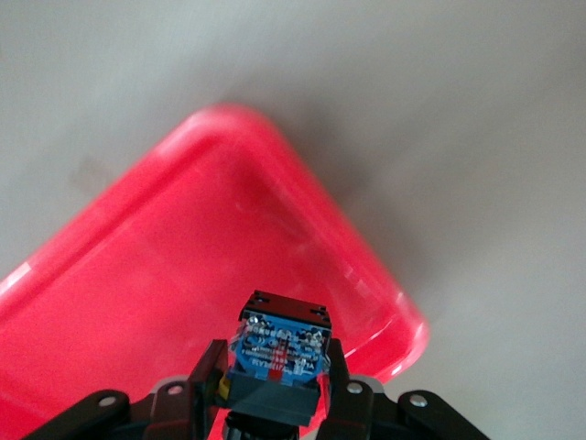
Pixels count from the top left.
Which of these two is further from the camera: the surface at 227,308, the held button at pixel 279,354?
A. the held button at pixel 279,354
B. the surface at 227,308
B.

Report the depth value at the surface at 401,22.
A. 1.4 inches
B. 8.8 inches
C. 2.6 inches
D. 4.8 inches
B.

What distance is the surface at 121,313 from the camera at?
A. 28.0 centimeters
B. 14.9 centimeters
A.

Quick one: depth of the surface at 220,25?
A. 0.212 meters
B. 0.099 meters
A.

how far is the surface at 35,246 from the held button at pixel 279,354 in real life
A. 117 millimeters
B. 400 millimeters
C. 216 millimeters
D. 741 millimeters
C.

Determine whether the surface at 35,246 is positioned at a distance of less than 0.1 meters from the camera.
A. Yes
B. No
B.

